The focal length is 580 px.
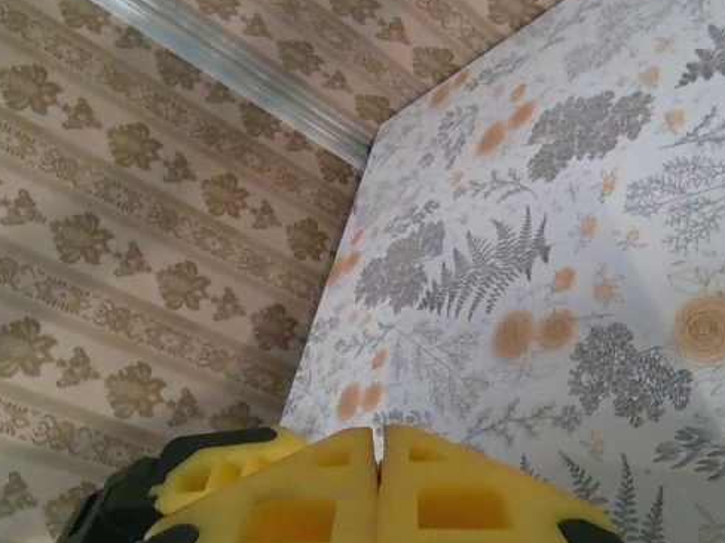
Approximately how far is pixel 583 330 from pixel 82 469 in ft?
1.847

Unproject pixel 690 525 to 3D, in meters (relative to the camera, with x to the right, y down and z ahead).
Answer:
(0.157, 0.122, 0.281)

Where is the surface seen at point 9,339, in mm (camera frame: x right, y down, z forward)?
(-388, 74, 642)

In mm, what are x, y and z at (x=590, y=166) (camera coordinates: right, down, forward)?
(179, -82, 449)

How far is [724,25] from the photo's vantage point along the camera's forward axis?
15.61 inches

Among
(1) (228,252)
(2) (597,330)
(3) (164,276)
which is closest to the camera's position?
(2) (597,330)

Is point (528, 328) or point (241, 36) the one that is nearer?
point (528, 328)

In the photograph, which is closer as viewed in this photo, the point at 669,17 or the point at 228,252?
the point at 669,17

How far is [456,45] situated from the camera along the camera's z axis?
2.322 ft

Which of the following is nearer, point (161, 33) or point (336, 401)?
point (336, 401)

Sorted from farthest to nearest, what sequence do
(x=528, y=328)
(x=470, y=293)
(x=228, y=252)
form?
(x=228, y=252) > (x=470, y=293) > (x=528, y=328)

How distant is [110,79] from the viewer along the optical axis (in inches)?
29.55

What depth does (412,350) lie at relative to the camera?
0.542 meters

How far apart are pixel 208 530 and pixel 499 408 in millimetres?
378

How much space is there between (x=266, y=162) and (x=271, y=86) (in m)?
0.114

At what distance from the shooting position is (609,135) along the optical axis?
1.459ft

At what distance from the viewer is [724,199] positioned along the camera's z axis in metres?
0.339

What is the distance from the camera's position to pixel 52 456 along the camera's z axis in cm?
64.5

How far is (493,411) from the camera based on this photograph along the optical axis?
42.2 centimetres

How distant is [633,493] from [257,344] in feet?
1.849

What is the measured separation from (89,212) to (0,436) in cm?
26.6

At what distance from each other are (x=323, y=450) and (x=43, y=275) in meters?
0.690

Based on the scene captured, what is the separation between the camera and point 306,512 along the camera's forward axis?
0.241ft
